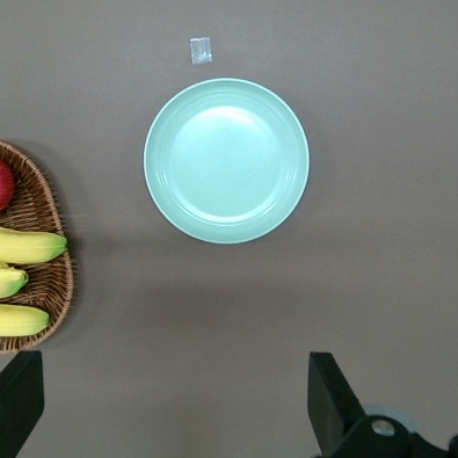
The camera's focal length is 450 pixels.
- Starting from the current fingertip position, how should the arm move in the gripper frame to reach the brown wicker basket seen at (38, 200)? A rough figure will do. Answer in a sentence.
- Travel 198 millimeters left, 17 millimeters up and 398 millimeters forward.
